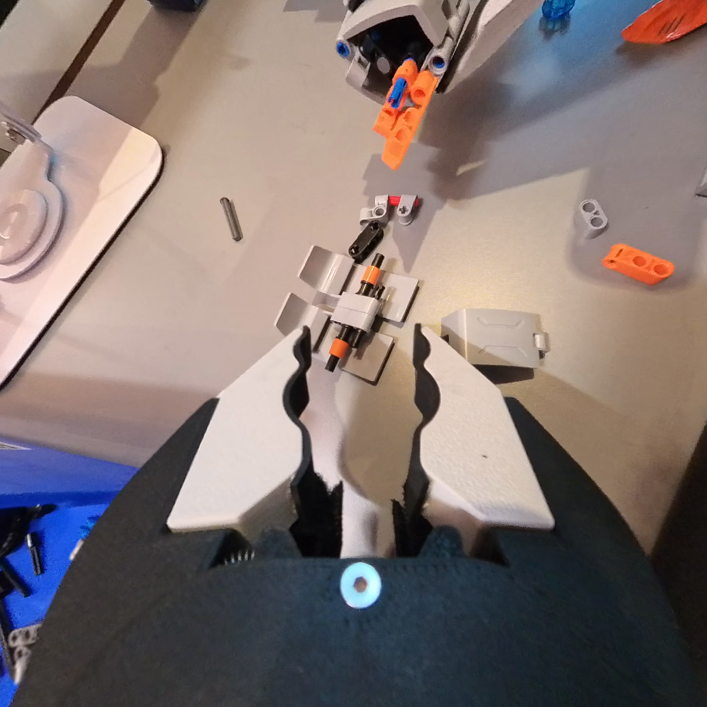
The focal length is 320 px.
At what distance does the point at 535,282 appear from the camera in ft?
0.487

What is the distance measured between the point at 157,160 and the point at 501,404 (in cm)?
28.1

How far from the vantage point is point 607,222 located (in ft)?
0.455

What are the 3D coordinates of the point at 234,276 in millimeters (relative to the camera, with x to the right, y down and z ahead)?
(-71, -46, 200)

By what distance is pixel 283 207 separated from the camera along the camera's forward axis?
7.96 inches

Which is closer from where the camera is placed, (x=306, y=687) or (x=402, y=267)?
(x=306, y=687)

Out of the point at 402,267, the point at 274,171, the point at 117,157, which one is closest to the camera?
the point at 402,267

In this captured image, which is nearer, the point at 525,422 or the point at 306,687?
the point at 306,687

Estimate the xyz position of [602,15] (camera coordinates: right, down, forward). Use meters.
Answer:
(0.132, -0.178, 0.171)

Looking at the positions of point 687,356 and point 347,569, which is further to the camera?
point 687,356

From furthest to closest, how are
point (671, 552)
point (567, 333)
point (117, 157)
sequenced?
1. point (117, 157)
2. point (567, 333)
3. point (671, 552)

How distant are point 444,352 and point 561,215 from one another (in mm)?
103

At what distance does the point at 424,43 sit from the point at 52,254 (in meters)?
0.281

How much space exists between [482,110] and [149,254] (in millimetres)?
224

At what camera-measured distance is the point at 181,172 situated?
23.5cm

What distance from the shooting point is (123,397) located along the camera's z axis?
0.201m

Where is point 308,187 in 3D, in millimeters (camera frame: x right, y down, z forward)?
(-27, -100, 200)

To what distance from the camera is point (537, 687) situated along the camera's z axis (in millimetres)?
38

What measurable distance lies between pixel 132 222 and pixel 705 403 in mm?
335

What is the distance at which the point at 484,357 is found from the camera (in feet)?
0.422

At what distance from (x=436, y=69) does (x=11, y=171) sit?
36.2cm

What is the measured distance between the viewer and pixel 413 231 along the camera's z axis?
0.567 ft

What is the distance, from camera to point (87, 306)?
230 millimetres
